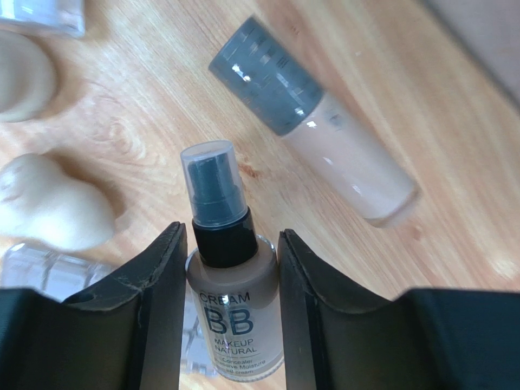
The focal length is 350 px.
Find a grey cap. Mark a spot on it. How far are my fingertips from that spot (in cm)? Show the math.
Where the fingertips would meet: at (235, 234), depth ≈ 14.9 cm
Grey cap: at (271, 78), depth ≈ 15.0 cm
Ahead = object depth − fingertip depth = 15.0 − 14.9 = 0.1 cm
Right of the fingertips ≈ 1.5 cm
Down from the fingertips ≈ -6.7 cm
Straight-line distance = √(ahead² + right² + down²) = √(0.1² + 1.5² + (-6.7)²) = 6.9 cm
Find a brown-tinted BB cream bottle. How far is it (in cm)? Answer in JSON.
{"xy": [235, 304], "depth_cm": 12.0}
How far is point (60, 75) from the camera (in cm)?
16.7
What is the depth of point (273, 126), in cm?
16.0
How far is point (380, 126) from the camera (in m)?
0.185
